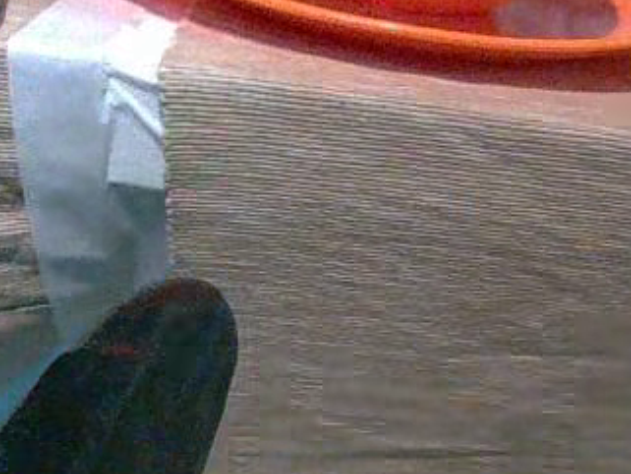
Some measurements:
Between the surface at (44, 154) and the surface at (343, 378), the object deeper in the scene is the surface at (343, 378).
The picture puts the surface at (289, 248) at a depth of 23.1 cm.
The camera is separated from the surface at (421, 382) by 25.9 cm.
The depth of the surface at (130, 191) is 22.4 cm.
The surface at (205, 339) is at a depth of 9.0 cm.
